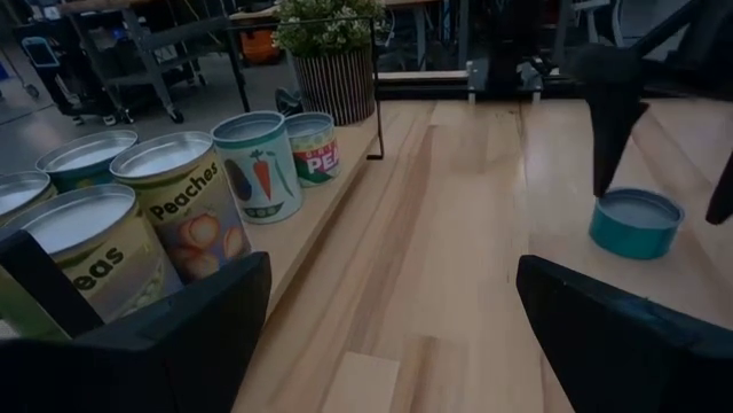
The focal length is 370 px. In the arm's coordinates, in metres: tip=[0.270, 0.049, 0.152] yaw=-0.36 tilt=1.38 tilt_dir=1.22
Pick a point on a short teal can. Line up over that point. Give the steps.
Short teal can: pixel (637, 216)
Spot straight below the gripper: below the picture
Error right in the picture ~ 0.218 m
Error up in the picture ~ 0.193 m
Picture right, in the arm's axes = (cos(yaw), sin(yaw)) = (cos(-0.36), sin(-0.36)) = (0.936, -0.352)
Picture up, in the arm's axes = (-sin(yaw), cos(yaw)) = (0.352, 0.936)
Move = error right * picture right + error up * picture up = 0.218 * (0.936, -0.352) + 0.193 * (0.352, 0.936) = (0.272, 0.104) m
New position = tip + move = (0.270, 0.049) + (0.272, 0.104) = (0.542, 0.153) m
Distance to move = sqrt(0.272**2 + 0.104**2) = 0.291 m
Lined up already (within 0.02 m)? 0.291 >= 0.02, so no
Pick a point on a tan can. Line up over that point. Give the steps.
Tan can: pixel (89, 227)
Spot straight below the gripper: below the picture
Error right in the picture ~ -0.154 m
Error up in the picture ~ 0.071 m
Picture right, in the arm's axes = (cos(yaw), sin(yaw)) = (cos(-0.36), sin(-0.36)) = (0.936, -0.352)
Picture up, in the arm's axes = (-sin(yaw), cos(yaw)) = (0.352, 0.936)
Move = error right * picture right + error up * picture up = -0.154 * (0.936, -0.352) + 0.071 * (0.352, 0.936) = (-0.119, 0.121) m
New position = tip + move = (0.270, 0.049) + (-0.119, 0.121) = (0.151, 0.170) m
Distance to move = sqrt((-0.119)**2 + 0.121**2) = 0.170 m
Lined up already (within 0.02 m)? 0.170 >= 0.02, so no
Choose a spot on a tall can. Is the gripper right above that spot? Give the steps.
Tall can: pixel (309, 126)
Spot straight below the gripper: below the picture
Error right in the picture ~ -0.078 m
Error up in the picture ~ 0.301 m
Picture right, in the arm's axes = (cos(yaw), sin(yaw)) = (cos(-0.36), sin(-0.36)) = (0.936, -0.352)
Picture up, in the arm's axes = (-sin(yaw), cos(yaw)) = (0.352, 0.936)
Move = error right * picture right + error up * picture up = -0.078 * (0.936, -0.352) + 0.301 * (0.352, 0.936) = (0.033, 0.309) m
New position = tip + move = (0.270, 0.049) + (0.033, 0.309) = (0.303, 0.358) m
Distance to move = sqrt(0.033**2 + 0.309**2) = 0.311 m
Lined up (within 0.02 m)? 0.311 >= 0.02, so no
